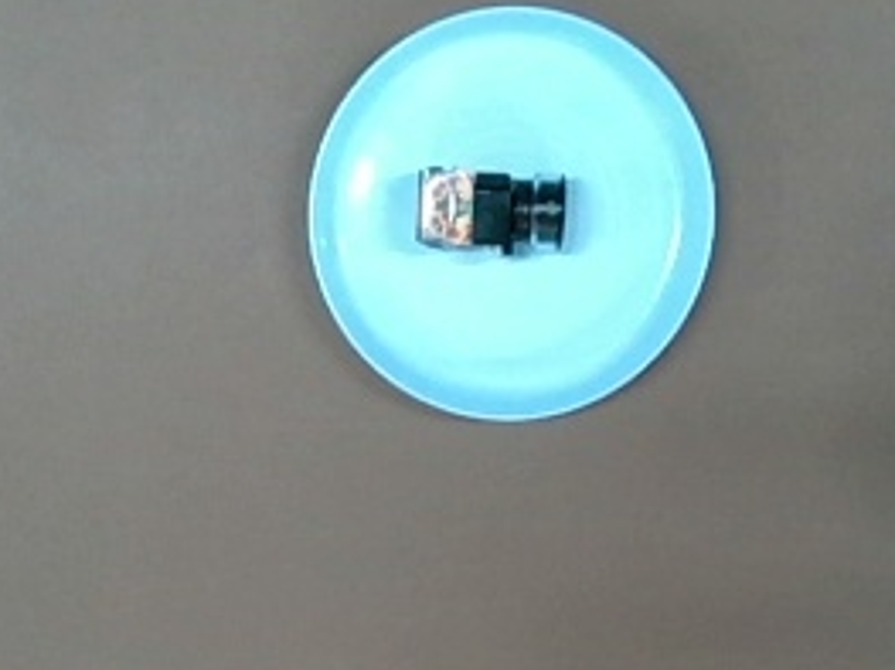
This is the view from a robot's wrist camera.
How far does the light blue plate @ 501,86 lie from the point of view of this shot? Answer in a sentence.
The light blue plate @ 501,86 sits 23.7 inches from the camera.

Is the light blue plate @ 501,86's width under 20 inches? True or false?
True

